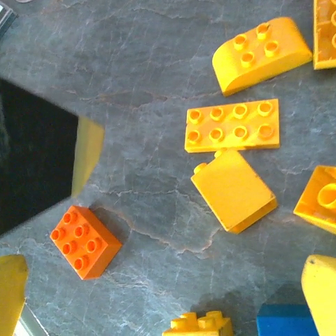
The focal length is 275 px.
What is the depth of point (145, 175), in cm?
21.6
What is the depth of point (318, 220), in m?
0.139
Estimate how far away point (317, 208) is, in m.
0.150
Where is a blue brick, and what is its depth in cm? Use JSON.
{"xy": [285, 321], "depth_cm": 12.7}
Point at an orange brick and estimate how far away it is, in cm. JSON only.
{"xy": [85, 241], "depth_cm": 19.9}
